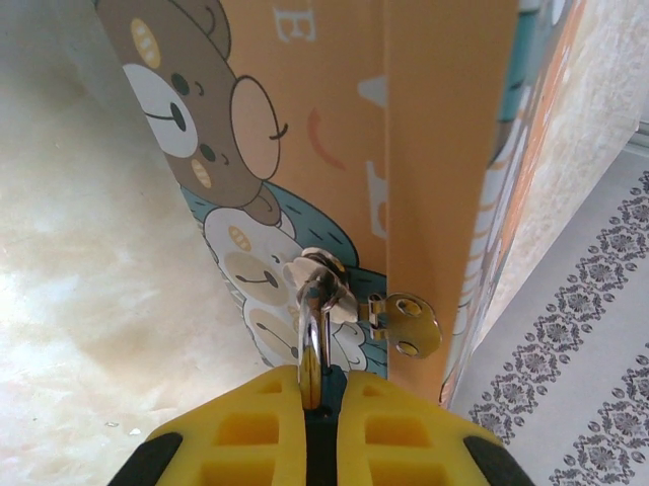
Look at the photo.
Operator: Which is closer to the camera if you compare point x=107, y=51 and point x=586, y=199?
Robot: point x=107, y=51
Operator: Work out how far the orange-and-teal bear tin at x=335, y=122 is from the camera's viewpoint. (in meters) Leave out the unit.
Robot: 0.056
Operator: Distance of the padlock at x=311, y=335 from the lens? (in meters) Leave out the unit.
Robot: 0.077
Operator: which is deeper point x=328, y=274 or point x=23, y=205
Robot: point x=23, y=205
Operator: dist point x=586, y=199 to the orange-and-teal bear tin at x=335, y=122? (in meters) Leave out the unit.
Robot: 0.763
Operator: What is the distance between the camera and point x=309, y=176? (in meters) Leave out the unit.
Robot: 0.067
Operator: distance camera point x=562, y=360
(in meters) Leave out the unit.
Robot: 0.614
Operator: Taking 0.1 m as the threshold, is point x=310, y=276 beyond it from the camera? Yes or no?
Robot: no
